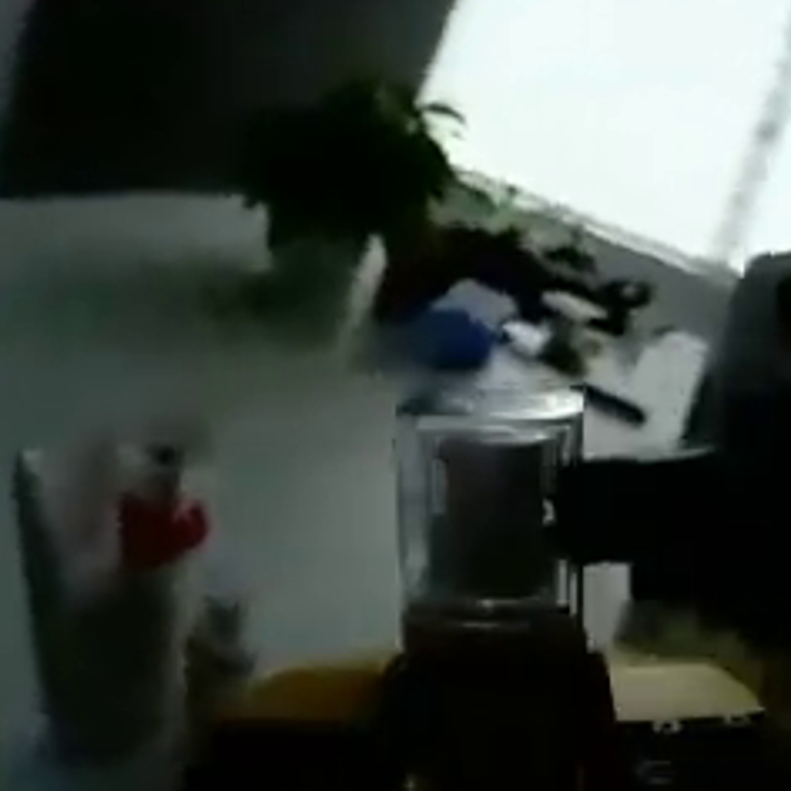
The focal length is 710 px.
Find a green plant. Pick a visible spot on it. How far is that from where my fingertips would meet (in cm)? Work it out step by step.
Where the fingertips would meet: at (451, 626), depth ~ 12.4 cm
Green plant: at (346, 165), depth ~ 98.6 cm
Ahead = object depth - fingertip depth = 98.6 - 12.4 = 86.2 cm
Right of the fingertips ~ -16.7 cm
Down from the fingertips ~ -31.7 cm
Distance = sqrt(ahead**2 + right**2 + down**2) = sqrt(86.2**2 + (-16.7)**2 + (-31.7)**2) = 93.3 cm
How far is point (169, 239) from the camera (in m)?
1.128
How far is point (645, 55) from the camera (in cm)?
211.0
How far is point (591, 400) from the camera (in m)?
1.048
